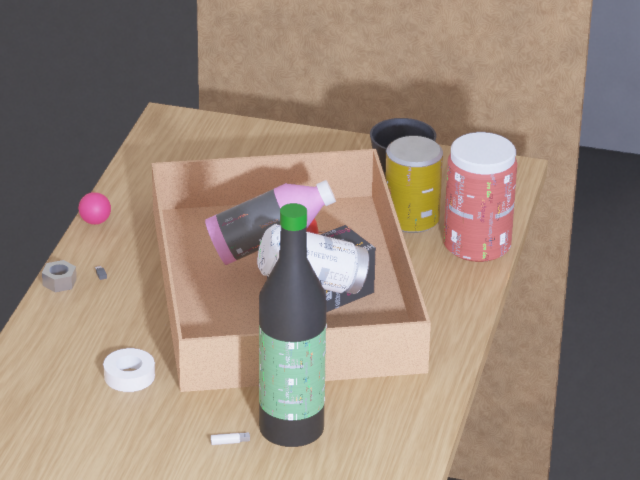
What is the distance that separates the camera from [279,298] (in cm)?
246.0

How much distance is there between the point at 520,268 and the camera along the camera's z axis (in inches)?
139.31

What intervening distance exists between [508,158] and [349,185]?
0.27 m

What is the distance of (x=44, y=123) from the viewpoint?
4.77 m

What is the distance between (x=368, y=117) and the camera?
345.8 cm

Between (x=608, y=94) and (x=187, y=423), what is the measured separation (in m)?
2.23

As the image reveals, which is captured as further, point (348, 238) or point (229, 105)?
point (229, 105)

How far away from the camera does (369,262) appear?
278.5cm

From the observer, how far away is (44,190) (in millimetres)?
4548

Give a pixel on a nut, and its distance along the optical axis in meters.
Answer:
(59, 276), 2.808 meters

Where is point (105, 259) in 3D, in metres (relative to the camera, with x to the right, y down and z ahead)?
(-0.278, 0.025, 2.877)

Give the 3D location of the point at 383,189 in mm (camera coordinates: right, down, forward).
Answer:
(83, -66, 2904)

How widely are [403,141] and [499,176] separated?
0.549ft

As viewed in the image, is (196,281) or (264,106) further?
(264,106)

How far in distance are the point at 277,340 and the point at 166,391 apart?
223 millimetres

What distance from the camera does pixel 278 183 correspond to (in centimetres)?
297.5

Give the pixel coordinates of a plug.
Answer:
(229, 438)

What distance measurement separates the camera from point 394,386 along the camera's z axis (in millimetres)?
2662

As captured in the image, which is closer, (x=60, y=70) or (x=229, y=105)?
(x=229, y=105)
